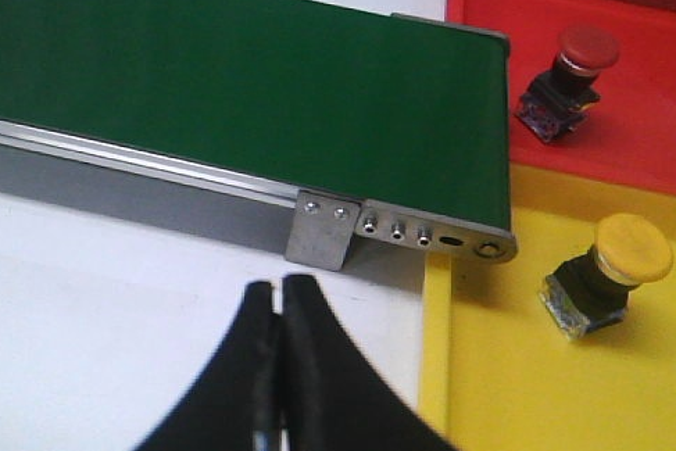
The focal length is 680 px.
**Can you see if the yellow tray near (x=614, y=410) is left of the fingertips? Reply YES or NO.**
NO

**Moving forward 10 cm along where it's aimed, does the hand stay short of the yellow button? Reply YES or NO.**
YES

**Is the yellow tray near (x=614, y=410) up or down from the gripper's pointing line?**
down

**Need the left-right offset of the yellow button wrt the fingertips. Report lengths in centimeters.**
17.5 right

